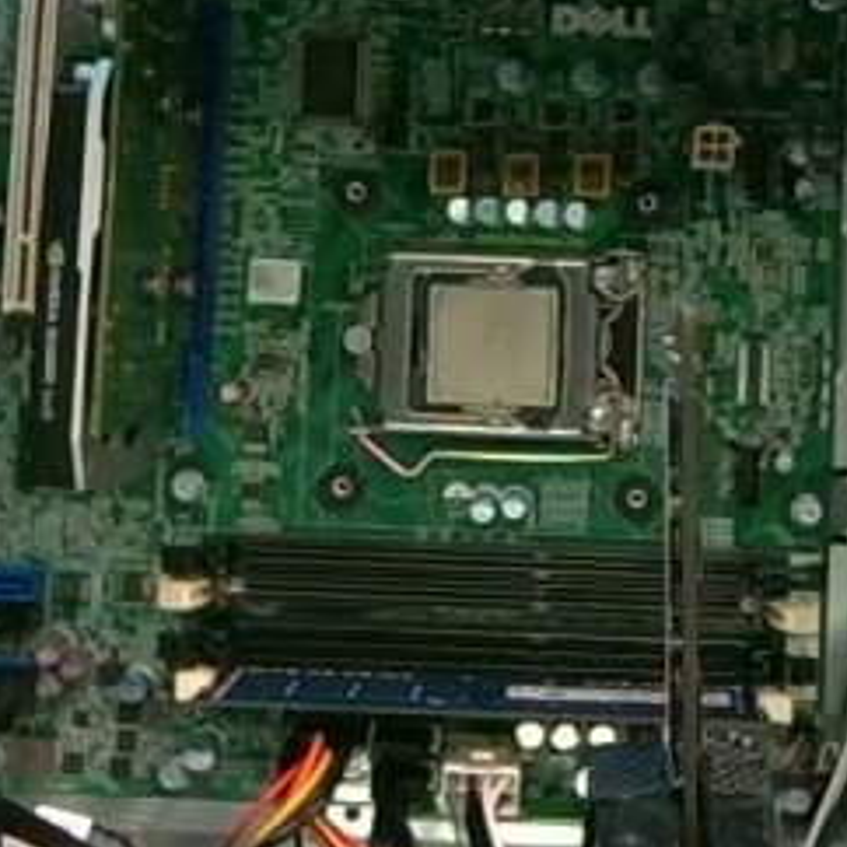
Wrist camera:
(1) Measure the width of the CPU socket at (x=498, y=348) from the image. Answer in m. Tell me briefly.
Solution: The CPU socket at (x=498, y=348) is approximately 0.045 meters in width.
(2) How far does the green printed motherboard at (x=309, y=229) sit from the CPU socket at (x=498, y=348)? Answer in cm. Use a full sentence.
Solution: Taking depth into account, the CPU socket at (x=498, y=348) and the green printed motherboard at (x=309, y=229) are 5.7 centimeters apart.
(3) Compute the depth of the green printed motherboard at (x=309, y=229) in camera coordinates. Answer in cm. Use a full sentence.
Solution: The camera sees the green printed motherboard at (x=309, y=229) at a depth of 35.5 centimeters.
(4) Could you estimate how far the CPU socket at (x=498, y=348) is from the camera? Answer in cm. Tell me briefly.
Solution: The depth of the CPU socket at (x=498, y=348) is 34.9 centimeters.
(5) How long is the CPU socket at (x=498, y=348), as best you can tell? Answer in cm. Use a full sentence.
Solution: End to end, the CPU socket at (x=498, y=348) spans about 6.6 centimeters.
